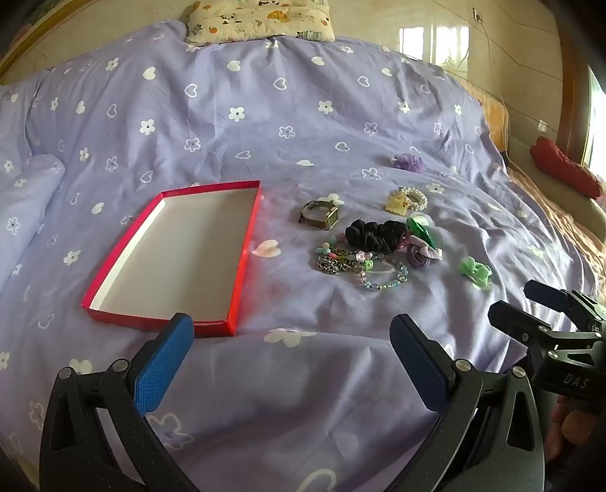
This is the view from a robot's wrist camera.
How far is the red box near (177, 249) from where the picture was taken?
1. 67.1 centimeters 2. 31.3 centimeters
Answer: 2
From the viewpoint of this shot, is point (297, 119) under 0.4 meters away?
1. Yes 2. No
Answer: 2
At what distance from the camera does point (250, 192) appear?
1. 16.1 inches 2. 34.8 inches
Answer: 1
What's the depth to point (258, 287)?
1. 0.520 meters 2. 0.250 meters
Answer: 2
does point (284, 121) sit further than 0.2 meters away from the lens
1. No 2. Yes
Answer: 2
